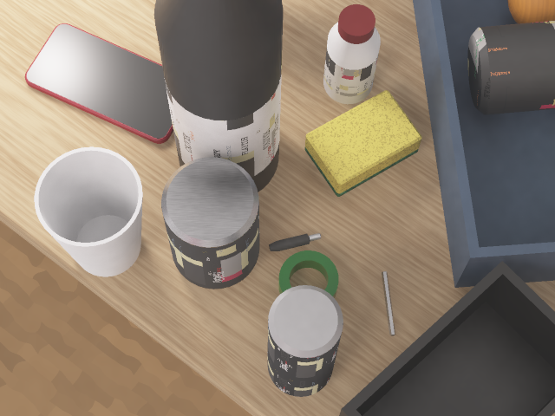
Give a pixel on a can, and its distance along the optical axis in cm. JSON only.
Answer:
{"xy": [212, 222], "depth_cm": 82.9}

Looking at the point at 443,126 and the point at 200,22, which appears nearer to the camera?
the point at 200,22

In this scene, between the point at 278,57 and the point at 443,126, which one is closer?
the point at 278,57

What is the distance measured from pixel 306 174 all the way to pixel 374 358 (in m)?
0.172

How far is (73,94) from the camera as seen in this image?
98.2 cm

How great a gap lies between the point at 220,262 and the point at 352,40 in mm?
212

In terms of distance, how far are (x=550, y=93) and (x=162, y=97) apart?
0.334 m

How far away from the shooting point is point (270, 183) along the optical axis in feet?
3.153

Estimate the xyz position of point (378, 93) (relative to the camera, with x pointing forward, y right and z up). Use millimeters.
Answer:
(995, 91, 103)

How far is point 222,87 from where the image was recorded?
0.764 meters

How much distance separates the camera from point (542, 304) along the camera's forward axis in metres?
0.845

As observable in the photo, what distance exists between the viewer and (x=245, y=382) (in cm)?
89.5

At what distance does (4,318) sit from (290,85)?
857 mm

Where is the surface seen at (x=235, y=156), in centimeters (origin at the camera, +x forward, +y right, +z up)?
(87.1, -3.3, 4.1)

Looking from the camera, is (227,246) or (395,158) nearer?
(227,246)

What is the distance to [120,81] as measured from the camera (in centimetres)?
98.7

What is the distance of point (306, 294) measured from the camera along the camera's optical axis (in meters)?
0.784

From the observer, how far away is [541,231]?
94.4cm
